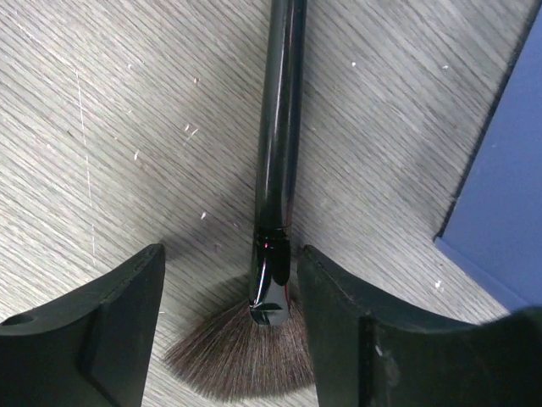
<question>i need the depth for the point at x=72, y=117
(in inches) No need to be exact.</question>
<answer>It's roughly 5 in from the lens.</answer>
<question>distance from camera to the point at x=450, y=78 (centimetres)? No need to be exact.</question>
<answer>About 14 cm from the camera.</answer>
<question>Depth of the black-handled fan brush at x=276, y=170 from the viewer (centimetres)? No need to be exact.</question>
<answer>13 cm or so.</answer>
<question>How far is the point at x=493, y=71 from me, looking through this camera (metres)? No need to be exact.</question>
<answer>Somewhere near 0.14 m.</answer>
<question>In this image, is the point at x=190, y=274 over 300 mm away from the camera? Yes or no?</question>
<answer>no</answer>
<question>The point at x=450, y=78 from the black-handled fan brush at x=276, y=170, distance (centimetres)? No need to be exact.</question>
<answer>Approximately 7 cm.</answer>
